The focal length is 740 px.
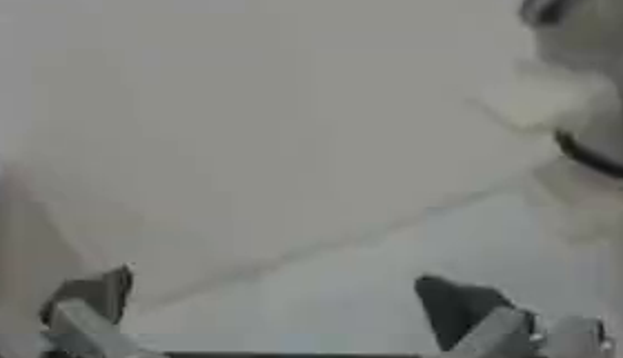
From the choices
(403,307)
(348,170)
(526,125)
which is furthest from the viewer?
(348,170)

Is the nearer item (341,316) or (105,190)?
(341,316)

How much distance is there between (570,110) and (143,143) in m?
0.49

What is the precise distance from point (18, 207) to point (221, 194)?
8.61 inches

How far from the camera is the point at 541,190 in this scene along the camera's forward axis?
420 millimetres

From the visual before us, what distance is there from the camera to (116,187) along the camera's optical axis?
2.464ft

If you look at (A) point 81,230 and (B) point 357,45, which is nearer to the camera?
(B) point 357,45

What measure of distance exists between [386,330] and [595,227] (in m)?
0.26

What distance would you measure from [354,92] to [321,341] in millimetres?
237

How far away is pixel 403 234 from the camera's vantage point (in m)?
0.72

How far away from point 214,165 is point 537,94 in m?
0.43

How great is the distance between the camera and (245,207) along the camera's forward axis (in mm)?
755

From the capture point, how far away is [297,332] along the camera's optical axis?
0.64 m

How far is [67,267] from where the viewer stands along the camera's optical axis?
2.566 ft

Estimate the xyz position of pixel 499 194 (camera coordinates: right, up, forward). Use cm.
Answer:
(17.7, -1.3, 72.3)

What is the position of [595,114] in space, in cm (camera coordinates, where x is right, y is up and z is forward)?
(12.4, 2.9, 33.5)

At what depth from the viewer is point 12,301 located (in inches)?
31.22

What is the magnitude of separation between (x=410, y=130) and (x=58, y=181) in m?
0.36

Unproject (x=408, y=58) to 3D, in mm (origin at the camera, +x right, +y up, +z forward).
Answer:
(90, 114, 699)

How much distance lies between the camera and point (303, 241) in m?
0.77

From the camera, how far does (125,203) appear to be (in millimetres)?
757

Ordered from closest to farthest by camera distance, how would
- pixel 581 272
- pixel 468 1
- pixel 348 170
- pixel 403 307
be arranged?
pixel 581 272, pixel 403 307, pixel 468 1, pixel 348 170
